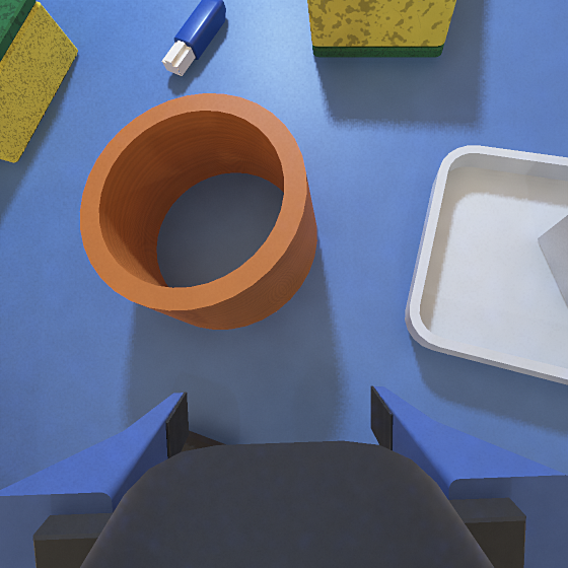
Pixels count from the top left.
Considering the tray seen at (492,263) and the plug seen at (195,36), the one nearest the gripper tips turns out to be the tray.
To be in line with the roll of tape seen at (167,170), the fingertips should slide 0.05 m left.
To bring the tool in line with the spot at pixel (423,140), nudge it right.
From the current fingertip position, the spot at pixel (304,276) is reached by moving 0.01 m right, 0.04 m up and 0.05 m forward.
